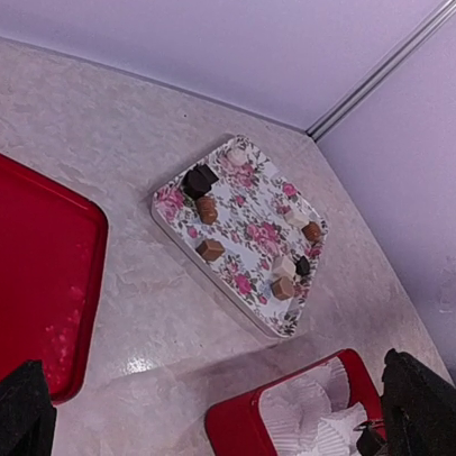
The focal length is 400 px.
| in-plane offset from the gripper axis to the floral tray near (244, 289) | 0.04 metres to the right, then 0.20 metres down |
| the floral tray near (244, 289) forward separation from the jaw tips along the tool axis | 0.27 metres |
